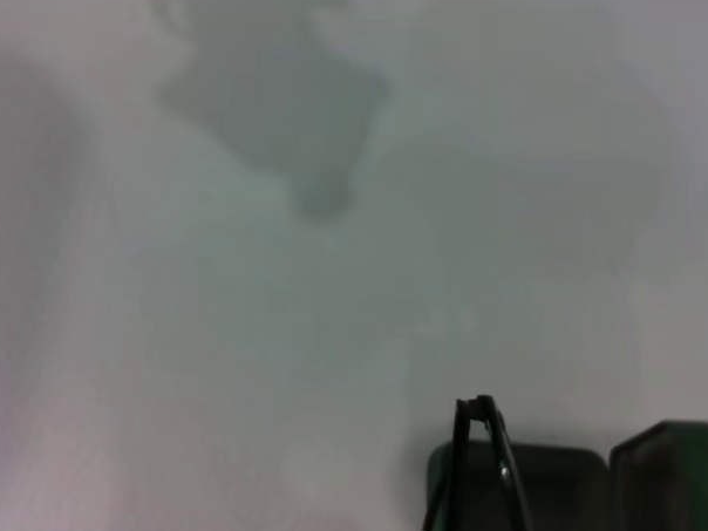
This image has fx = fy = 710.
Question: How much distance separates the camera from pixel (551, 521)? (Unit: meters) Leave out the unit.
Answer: 0.244

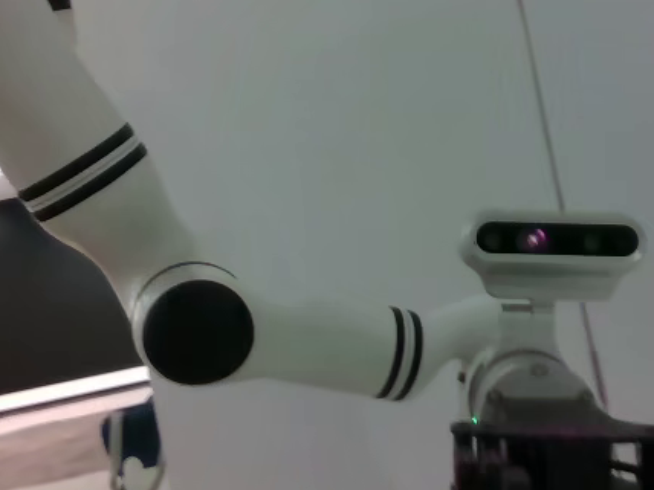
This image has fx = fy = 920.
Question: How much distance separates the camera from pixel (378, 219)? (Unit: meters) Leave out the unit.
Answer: 0.840

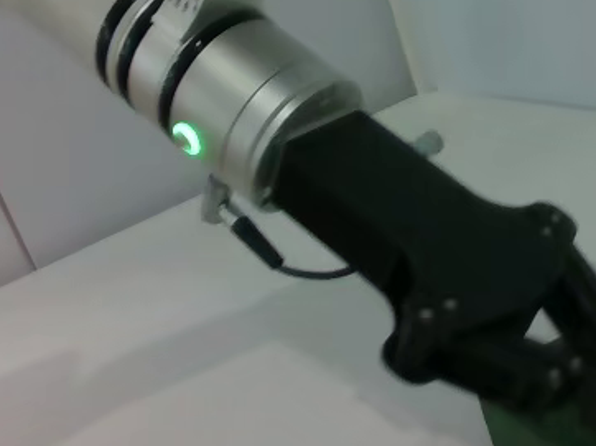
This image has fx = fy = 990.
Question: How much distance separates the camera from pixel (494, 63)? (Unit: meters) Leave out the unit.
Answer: 0.856

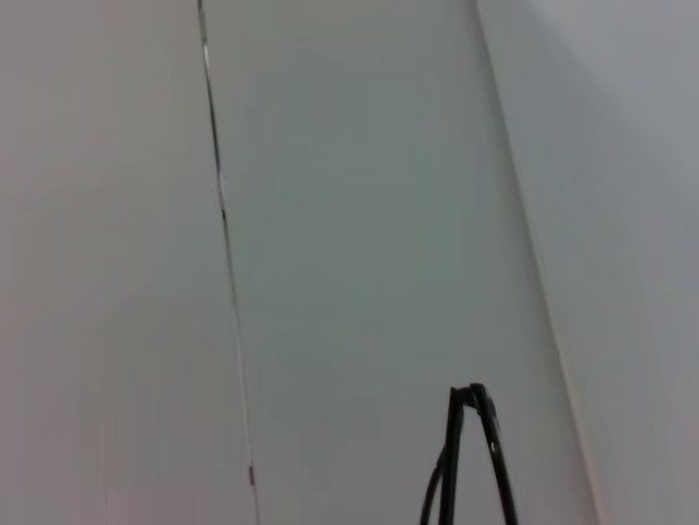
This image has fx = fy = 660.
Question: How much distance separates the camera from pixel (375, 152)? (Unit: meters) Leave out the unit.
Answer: 0.897

